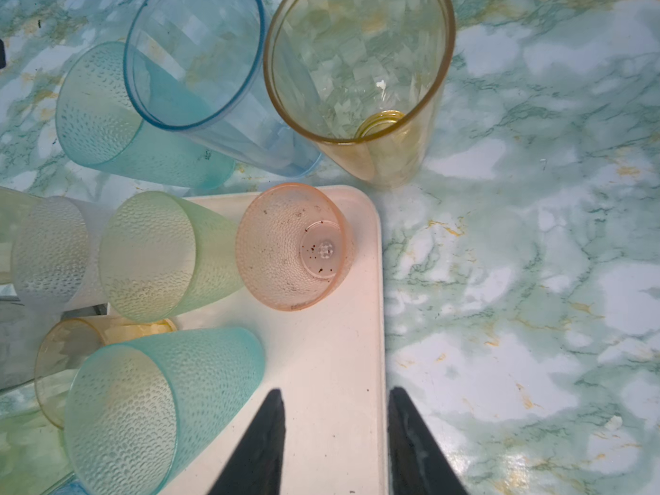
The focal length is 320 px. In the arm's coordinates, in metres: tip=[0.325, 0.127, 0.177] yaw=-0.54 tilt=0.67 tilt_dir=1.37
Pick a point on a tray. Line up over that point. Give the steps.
Tray: at (323, 343)
Going straight down, the gripper lands at: (383, 326)
Offset right in the image ~ -0.050 m
Offset up in the image ~ -0.015 m
Image right, in the arm's axes = (cos(yaw), sin(yaw)) = (cos(-0.54), sin(-0.54)) = (0.858, -0.514)
Image up, in the arm's axes = (-sin(yaw), cos(yaw)) = (0.514, 0.858)
Move = offset right * image right + offset up * image up = -0.050 * (0.858, -0.514) + (-0.015) * (0.514, 0.858) = (-0.051, 0.013) m
New position = tip + move = (0.325, 0.127) + (-0.051, 0.013) = (0.274, 0.140) m
Length of the move = sqrt((-0.051)**2 + 0.013**2) = 0.053 m
Lined up to begin with (within 0.02 m)? 0.053 >= 0.02, so no
